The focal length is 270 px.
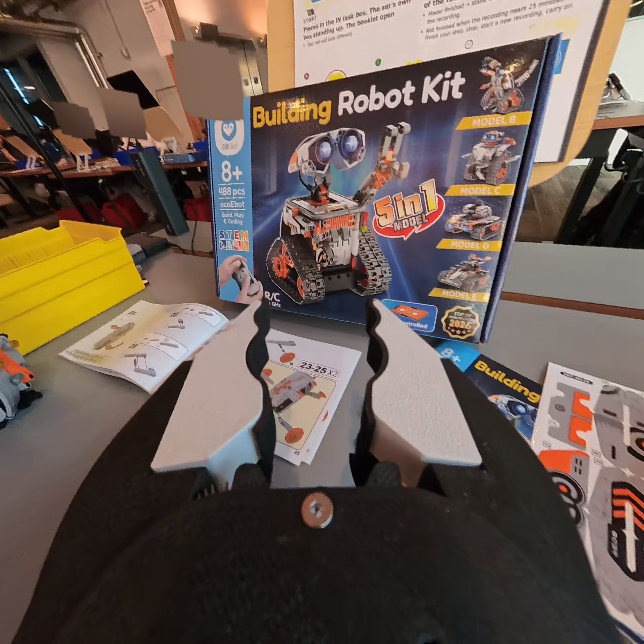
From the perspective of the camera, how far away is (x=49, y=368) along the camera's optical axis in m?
0.330

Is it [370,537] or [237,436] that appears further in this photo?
[237,436]

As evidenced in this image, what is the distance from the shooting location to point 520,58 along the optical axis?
18.9 centimetres

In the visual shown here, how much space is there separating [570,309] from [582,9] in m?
0.259

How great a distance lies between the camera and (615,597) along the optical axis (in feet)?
0.436

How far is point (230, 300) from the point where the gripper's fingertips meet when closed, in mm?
237

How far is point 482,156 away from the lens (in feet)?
0.688

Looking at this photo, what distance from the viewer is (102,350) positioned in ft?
1.096

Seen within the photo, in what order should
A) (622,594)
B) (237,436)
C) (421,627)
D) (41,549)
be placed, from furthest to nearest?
(41,549) > (622,594) > (237,436) > (421,627)

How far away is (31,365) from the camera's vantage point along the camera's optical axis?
1.115ft

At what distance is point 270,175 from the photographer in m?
0.288

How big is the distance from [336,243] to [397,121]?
111mm

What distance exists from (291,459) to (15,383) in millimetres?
288

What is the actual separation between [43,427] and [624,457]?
1.564 feet

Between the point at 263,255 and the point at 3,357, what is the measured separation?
0.875 ft

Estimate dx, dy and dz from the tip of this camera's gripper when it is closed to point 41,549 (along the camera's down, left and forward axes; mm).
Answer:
(166, 186, 28)

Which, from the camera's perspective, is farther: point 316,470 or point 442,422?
point 316,470

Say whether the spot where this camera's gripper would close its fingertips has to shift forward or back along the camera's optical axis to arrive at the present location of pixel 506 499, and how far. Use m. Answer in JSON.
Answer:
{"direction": "back", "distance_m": 0.098}

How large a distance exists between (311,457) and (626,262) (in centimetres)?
46.9

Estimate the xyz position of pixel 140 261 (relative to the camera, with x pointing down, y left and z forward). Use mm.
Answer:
(-127, 383, 570)

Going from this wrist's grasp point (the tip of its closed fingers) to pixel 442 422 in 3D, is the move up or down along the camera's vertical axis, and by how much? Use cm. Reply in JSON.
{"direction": "down", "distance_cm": 3.9}

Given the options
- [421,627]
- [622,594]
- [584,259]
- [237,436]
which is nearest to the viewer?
[421,627]

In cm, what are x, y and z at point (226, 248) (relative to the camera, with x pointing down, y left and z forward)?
(-9.2, 11.9, 33.8)

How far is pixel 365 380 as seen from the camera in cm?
25.9

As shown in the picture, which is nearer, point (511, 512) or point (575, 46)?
point (511, 512)

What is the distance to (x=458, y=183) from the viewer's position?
0.220 metres

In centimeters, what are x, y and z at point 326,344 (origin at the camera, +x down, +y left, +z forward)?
(2.5, -0.5, 30.1)
